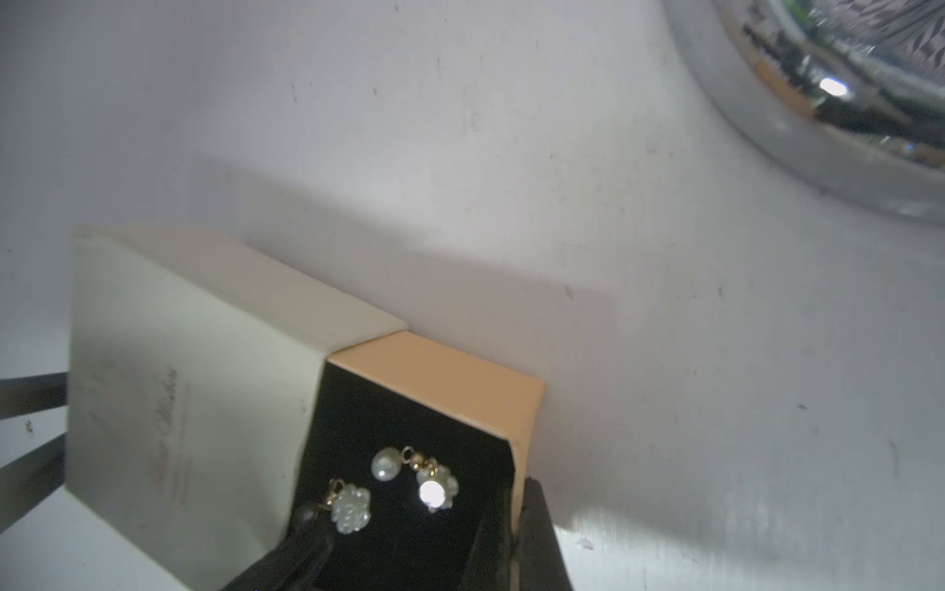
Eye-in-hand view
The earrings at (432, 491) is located 19 millimeters from the end effector's fingertips.
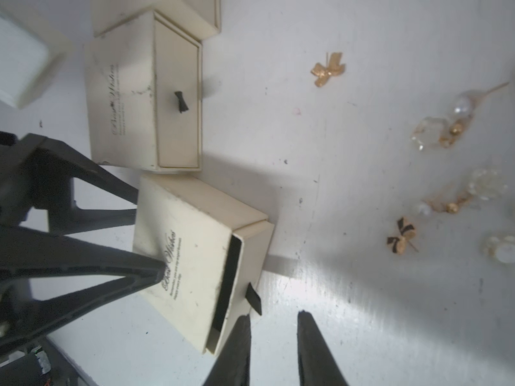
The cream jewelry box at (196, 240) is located 51 millimeters from the end effector's fingertips.
